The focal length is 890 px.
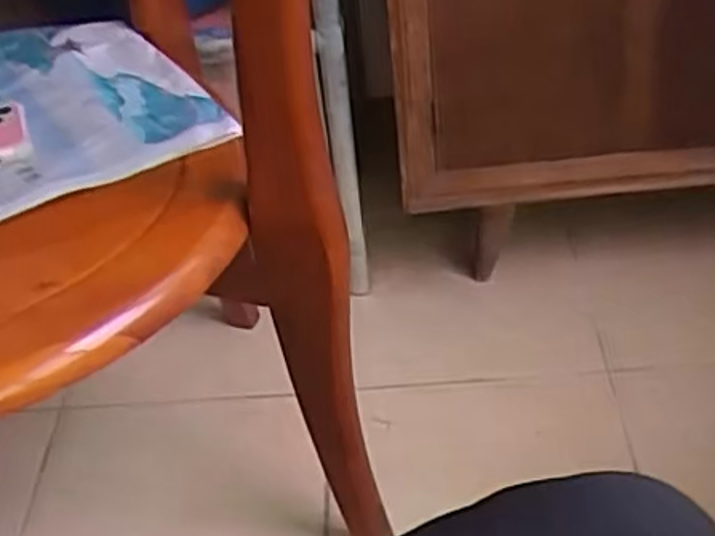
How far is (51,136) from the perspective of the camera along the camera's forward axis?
64.4 centimetres

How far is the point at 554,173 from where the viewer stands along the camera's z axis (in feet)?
3.12

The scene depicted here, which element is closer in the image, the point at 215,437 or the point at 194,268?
the point at 194,268

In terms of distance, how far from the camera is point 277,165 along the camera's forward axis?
55.7 centimetres

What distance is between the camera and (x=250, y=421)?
963mm

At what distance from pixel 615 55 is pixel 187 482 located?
2.005 feet

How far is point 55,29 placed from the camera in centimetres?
77.2

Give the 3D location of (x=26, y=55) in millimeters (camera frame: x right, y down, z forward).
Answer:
(-276, -177, 752)

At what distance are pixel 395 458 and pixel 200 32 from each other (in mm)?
480

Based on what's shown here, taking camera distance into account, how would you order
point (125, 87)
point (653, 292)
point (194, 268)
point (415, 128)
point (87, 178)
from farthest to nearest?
1. point (653, 292)
2. point (415, 128)
3. point (125, 87)
4. point (87, 178)
5. point (194, 268)

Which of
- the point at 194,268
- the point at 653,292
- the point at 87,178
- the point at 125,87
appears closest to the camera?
the point at 194,268

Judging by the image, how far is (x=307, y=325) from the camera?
1.978ft

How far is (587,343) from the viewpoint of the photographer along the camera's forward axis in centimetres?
97.1

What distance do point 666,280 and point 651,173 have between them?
0.507 feet

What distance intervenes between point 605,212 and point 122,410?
0.61m

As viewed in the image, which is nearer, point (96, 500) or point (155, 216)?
point (155, 216)

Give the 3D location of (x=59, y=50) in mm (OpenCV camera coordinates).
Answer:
(-248, -181, 752)

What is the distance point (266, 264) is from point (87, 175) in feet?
0.44

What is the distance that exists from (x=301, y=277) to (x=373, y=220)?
67.3cm

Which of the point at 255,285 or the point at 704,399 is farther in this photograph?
the point at 704,399

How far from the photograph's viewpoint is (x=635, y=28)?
0.86 meters

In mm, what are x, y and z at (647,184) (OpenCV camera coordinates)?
(308, -88, 956)

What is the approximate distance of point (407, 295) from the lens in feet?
3.58
